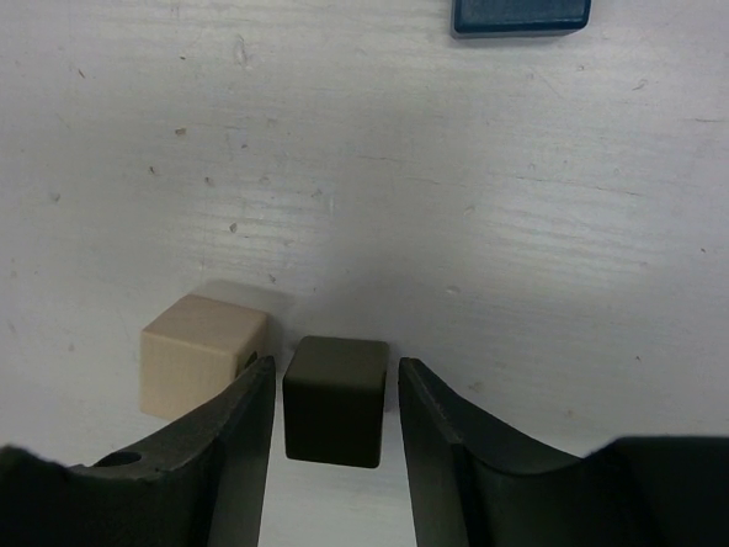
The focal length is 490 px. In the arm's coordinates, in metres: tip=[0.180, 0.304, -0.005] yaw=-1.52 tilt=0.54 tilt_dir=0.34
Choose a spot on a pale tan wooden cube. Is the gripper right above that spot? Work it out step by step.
Pale tan wooden cube: pixel (198, 351)
Spot straight below the gripper: (340, 361)
Gap right in the image ≈ -0.037 m
Gap up in the image ≈ 0.009 m
Image right, in the arm's axes = (cos(yaw), sin(yaw)) = (cos(-1.52), sin(-1.52)) = (0.051, -0.999)
Image up, in the arm's axes = (-sin(yaw), cos(yaw)) = (0.999, 0.051)
Move = gap right × image right + gap up × image up = -0.037 × (0.051, -0.999) + 0.009 × (0.999, 0.051) = (0.007, 0.037) m
Goal = tip + move = (0.180, 0.304) + (0.007, 0.037) = (0.187, 0.341) m
Distance to move = √(0.007² + 0.037²) = 0.038 m
Lined up (within 0.02 m)? 0.038 ≥ 0.02, so no
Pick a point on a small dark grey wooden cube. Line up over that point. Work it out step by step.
Small dark grey wooden cube: pixel (335, 402)
Spot straight below the gripper: (340, 361)
Gap right in the image ≈ 0.002 m
Gap up in the image ≈ -0.003 m
Image right, in the arm's axes = (cos(yaw), sin(yaw)) = (cos(-1.52), sin(-1.52)) = (0.051, -0.999)
Image up, in the arm's axes = (-sin(yaw), cos(yaw)) = (0.999, 0.051)
Move = gap right × image right + gap up × image up = 0.002 × (0.051, -0.999) + (-0.003) × (0.999, 0.051) = (-0.003, -0.002) m
Goal = tip + move = (0.180, 0.304) + (-0.003, -0.002) = (0.177, 0.302) m
Distance to move = √((-0.003)² + (-0.002)²) = 0.004 m
Lined up already (within 0.02 m)? 0.004 < 0.02, so yes
